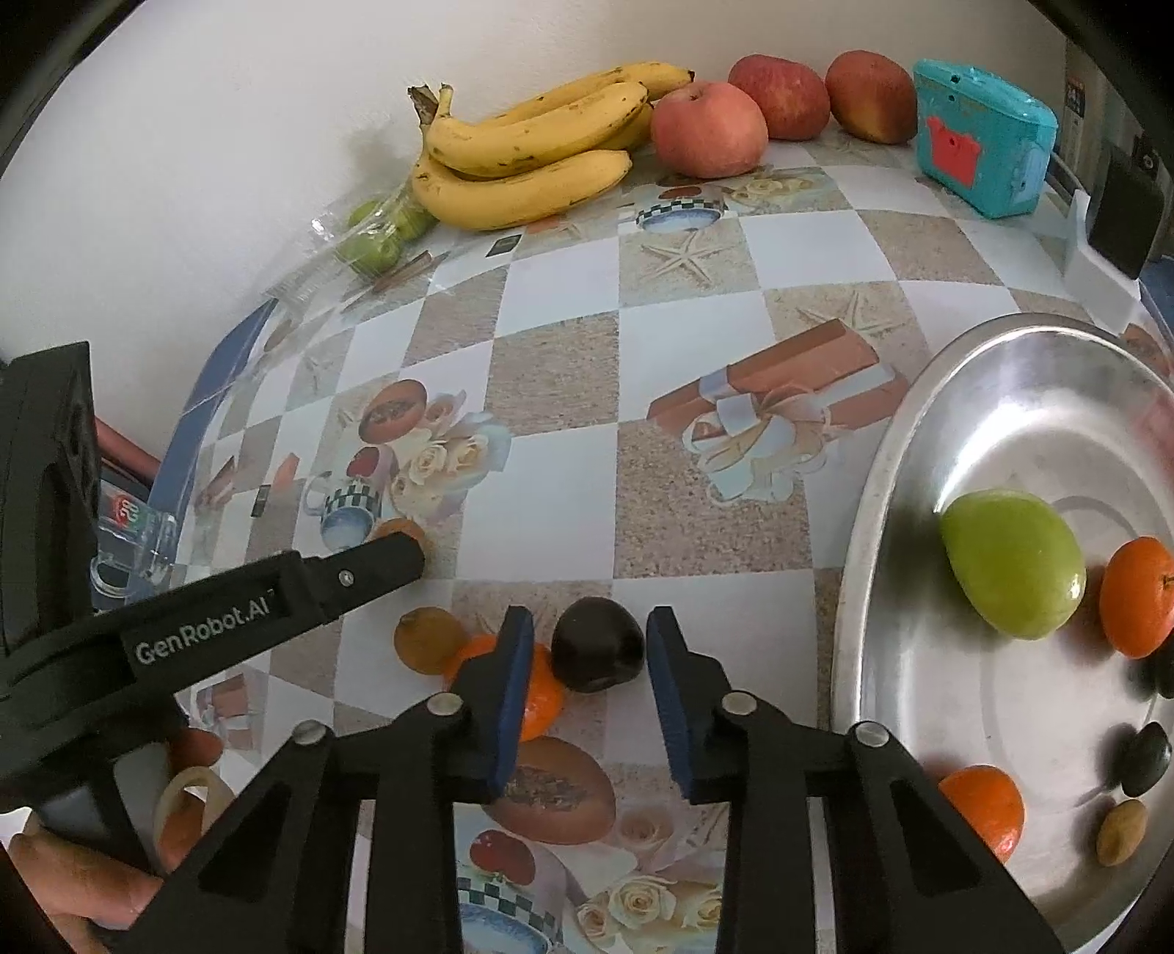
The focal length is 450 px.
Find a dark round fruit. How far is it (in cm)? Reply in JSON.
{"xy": [596, 647], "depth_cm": 12.3}
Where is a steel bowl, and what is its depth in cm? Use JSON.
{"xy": [931, 684], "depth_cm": 9.7}
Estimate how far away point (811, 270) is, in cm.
16.6
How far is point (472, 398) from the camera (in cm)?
20.9
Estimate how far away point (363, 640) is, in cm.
18.1
